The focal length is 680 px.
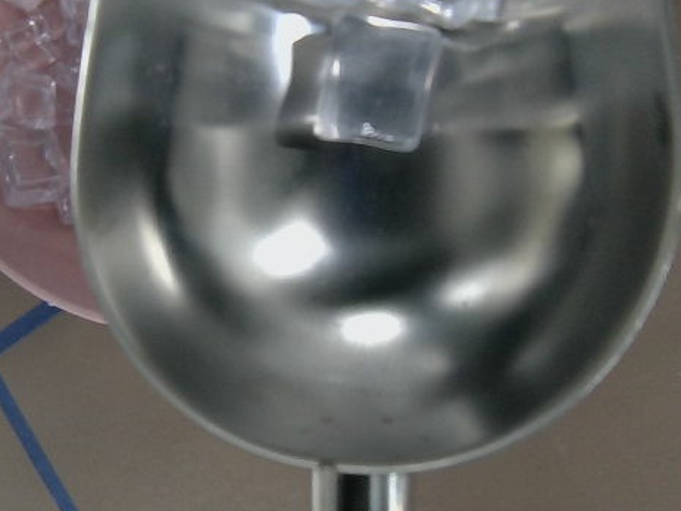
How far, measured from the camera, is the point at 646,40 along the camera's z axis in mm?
126

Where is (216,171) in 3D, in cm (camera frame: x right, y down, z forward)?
(-2.3, -1.6, 12.7)

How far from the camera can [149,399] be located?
32.9 centimetres

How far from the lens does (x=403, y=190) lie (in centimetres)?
12.2

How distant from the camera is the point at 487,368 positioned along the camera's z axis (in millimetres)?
115

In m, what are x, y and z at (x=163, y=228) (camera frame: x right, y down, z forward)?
(-0.031, -0.005, 0.119)

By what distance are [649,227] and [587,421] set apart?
0.194 meters

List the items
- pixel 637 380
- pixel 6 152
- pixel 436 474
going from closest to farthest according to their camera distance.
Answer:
pixel 6 152 → pixel 637 380 → pixel 436 474

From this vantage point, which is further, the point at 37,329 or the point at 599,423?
the point at 37,329

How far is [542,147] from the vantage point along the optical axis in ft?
0.398

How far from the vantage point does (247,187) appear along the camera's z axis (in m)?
0.125

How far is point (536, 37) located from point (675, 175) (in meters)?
0.034

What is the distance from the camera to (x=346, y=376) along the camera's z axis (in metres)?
0.111

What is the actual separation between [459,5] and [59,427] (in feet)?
0.993

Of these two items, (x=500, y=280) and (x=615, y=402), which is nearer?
(x=500, y=280)

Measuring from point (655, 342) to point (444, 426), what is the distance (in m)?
0.201

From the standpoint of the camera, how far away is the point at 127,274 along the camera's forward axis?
0.114m

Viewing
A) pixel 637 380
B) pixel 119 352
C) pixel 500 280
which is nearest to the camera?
pixel 500 280

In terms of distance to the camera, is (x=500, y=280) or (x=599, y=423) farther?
(x=599, y=423)

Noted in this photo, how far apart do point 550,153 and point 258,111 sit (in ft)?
0.184

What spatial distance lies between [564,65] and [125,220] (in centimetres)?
8.1

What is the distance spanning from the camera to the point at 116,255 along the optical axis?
0.115 m

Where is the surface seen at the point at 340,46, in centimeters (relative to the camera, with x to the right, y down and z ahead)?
(0.0, -4.4, 14.7)
